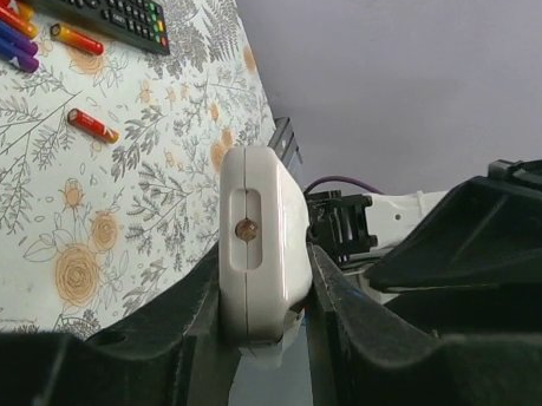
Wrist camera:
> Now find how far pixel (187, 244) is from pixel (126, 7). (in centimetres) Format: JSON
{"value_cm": 21.5}
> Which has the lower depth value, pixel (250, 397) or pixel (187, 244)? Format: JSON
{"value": "pixel (187, 244)"}
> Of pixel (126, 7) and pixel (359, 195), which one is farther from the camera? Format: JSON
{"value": "pixel (359, 195)"}
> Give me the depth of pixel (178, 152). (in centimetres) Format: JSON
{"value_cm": 45.8}
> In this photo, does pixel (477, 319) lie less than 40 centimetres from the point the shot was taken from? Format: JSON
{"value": true}
